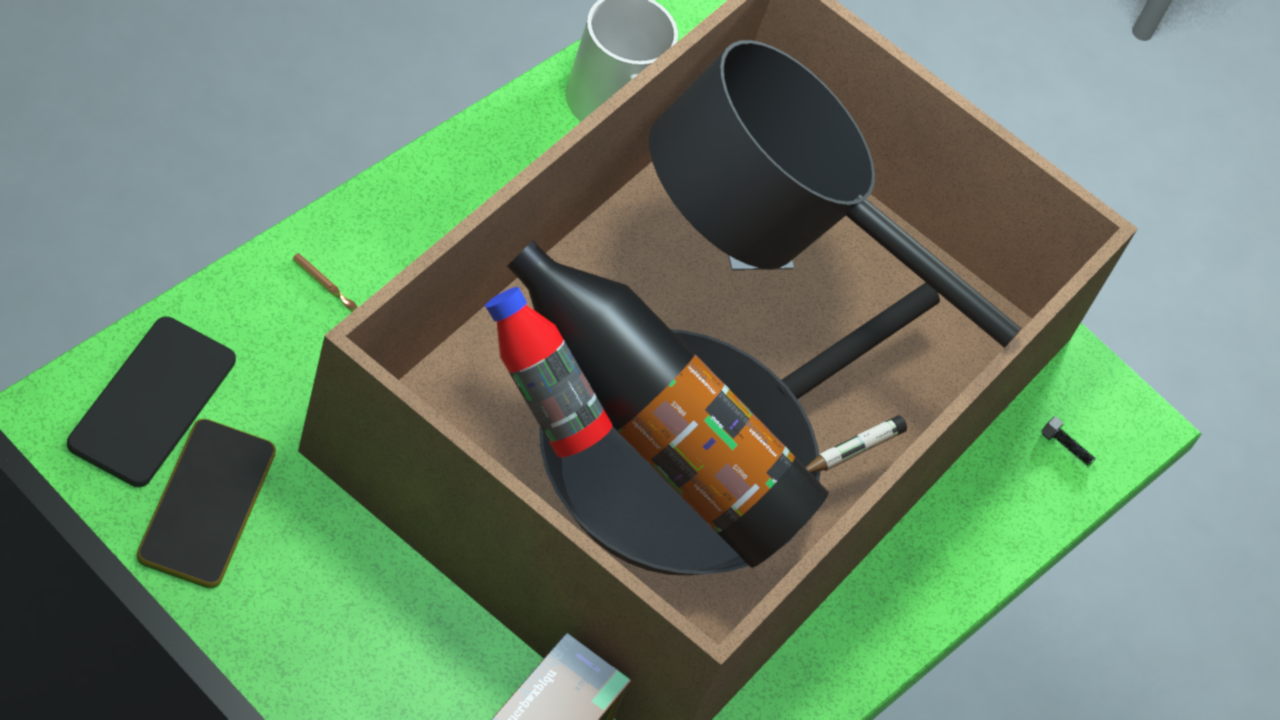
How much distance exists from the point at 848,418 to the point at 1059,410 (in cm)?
20.1

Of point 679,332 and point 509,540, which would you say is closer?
point 509,540

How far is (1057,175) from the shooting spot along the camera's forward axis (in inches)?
97.09

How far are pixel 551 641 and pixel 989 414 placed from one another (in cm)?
45.6

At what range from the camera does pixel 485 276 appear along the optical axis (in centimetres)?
240.8

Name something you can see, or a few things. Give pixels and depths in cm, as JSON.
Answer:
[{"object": "bottle", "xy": [547, 375], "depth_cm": 222.0}, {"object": "pot", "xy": [766, 196], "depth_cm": 230.8}]

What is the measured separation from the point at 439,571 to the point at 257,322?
275mm

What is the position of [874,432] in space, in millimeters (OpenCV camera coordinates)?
(197, 61, 2396)

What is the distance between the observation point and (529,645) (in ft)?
7.505

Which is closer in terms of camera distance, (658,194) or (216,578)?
(216,578)

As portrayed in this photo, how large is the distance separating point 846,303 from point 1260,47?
1.457m

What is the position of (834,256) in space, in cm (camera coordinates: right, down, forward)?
(17.6, -9.3, 257.8)

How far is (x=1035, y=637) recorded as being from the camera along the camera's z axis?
320.4 centimetres

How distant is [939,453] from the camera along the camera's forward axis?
235.5 cm

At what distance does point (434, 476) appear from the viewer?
7.303 ft

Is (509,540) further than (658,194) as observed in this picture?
No

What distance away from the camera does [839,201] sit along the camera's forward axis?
7.629 feet

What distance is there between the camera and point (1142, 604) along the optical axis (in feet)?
10.700
